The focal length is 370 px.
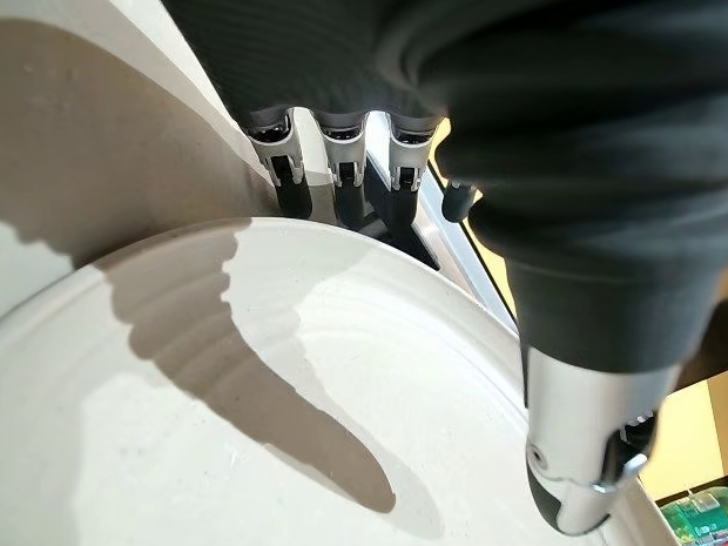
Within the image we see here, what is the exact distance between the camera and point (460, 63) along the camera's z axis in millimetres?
53

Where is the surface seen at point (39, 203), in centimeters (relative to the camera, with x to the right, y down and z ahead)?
(-8.6, -1.8, 10.0)

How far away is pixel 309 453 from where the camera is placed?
0.128 metres

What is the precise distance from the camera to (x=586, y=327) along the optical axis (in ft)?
0.200

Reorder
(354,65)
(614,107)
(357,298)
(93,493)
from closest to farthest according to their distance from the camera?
(614,107)
(354,65)
(93,493)
(357,298)

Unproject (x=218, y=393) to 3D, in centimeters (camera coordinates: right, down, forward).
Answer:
(-5.1, 4.3, 12.8)

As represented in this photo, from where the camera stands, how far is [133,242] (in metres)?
0.120

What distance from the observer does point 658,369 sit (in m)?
0.061

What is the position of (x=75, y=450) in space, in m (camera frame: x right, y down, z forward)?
(-0.082, 0.051, 0.103)

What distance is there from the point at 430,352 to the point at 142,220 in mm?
122

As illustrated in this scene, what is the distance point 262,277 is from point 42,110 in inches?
2.92

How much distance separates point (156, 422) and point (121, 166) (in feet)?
0.270

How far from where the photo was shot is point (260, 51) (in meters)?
0.075

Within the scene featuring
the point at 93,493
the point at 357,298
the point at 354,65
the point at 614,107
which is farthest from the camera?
the point at 357,298

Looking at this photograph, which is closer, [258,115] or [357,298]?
[258,115]

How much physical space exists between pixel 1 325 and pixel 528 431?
0.131m

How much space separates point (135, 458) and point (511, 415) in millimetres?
143

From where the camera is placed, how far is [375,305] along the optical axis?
155 mm

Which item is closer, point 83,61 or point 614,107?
point 614,107

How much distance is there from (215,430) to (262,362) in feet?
0.089

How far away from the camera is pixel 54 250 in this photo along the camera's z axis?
102 mm

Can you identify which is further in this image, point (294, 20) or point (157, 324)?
point (157, 324)

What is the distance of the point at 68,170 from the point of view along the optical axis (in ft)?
0.352
